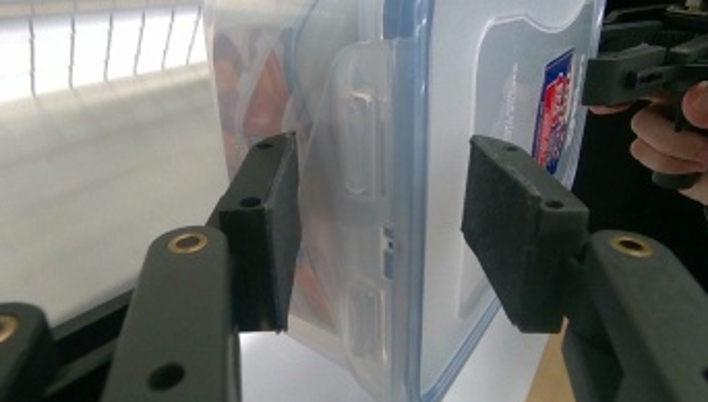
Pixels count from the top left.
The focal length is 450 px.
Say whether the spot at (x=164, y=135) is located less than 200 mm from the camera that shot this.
No
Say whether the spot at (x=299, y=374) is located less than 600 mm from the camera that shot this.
Yes
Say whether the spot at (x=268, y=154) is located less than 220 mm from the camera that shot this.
Yes
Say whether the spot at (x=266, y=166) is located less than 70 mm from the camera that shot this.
No
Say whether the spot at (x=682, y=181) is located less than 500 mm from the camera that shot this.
Yes
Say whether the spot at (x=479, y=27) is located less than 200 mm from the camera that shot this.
Yes
